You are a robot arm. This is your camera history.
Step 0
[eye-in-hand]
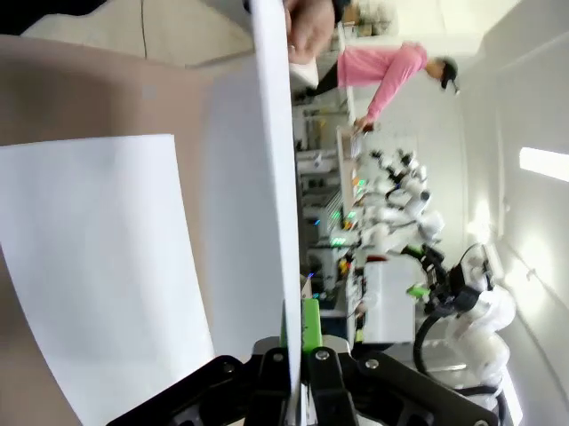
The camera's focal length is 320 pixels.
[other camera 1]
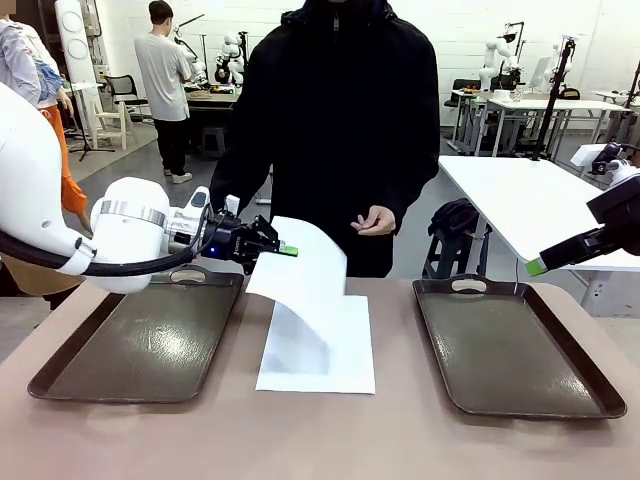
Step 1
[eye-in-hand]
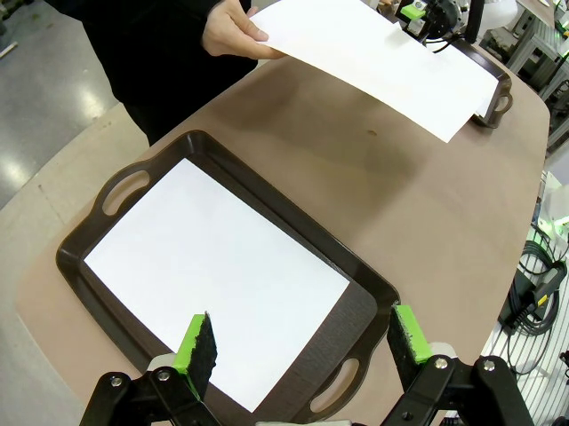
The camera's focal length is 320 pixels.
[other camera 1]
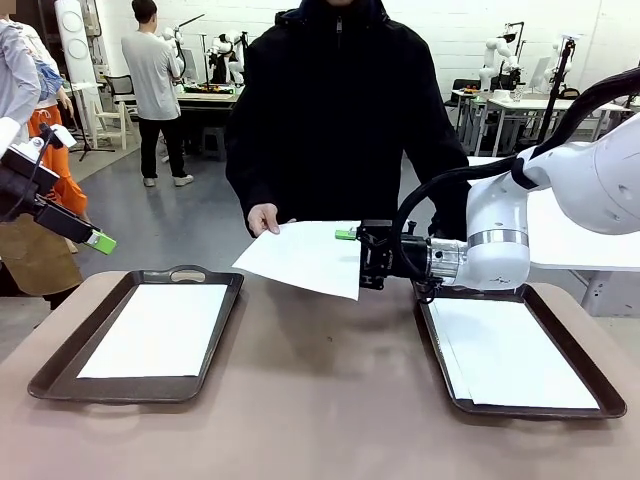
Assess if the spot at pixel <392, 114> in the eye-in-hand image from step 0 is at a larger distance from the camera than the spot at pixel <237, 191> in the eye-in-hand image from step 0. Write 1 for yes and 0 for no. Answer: 1
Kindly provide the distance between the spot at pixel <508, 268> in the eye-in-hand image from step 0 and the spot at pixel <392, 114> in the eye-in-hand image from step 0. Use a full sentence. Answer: In the real scene, the spot at pixel <508, 268> in the eye-in-hand image from step 0 and the spot at pixel <392, 114> in the eye-in-hand image from step 0 are separated by 2.97 metres, point to point.
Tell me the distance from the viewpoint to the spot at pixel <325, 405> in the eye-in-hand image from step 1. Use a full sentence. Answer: The depth at the spot at pixel <325, 405> in the eye-in-hand image from step 1 is 0.35 metres.
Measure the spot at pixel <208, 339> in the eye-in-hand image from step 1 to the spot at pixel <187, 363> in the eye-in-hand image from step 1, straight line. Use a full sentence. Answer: The 3D distance between the spot at pixel <208, 339> in the eye-in-hand image from step 1 and the spot at pixel <187, 363> in the eye-in-hand image from step 1 comes to 0.03 metres.
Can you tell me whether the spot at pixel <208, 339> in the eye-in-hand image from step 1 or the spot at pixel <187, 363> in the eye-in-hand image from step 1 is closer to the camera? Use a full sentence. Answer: Comparing the spot at pixel <208, 339> in the eye-in-hand image from step 1 with the spot at pixel <187, 363> in the eye-in-hand image from step 1, the nearer to the camera is the spot at pixel <187, 363> in the eye-in-hand image from step 1.
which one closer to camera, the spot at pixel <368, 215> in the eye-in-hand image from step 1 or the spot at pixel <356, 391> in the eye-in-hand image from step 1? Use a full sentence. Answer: Between the spot at pixel <368, 215> in the eye-in-hand image from step 1 and the spot at pixel <356, 391> in the eye-in-hand image from step 1, the one closer to the camera is the spot at pixel <356, 391> in the eye-in-hand image from step 1.
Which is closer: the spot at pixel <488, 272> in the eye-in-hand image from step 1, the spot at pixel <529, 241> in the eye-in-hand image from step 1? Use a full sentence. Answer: The nearer to the camera, of the spot at pixel <488, 272> in the eye-in-hand image from step 1 and the spot at pixel <529, 241> in the eye-in-hand image from step 1, is the spot at pixel <488, 272> in the eye-in-hand image from step 1.
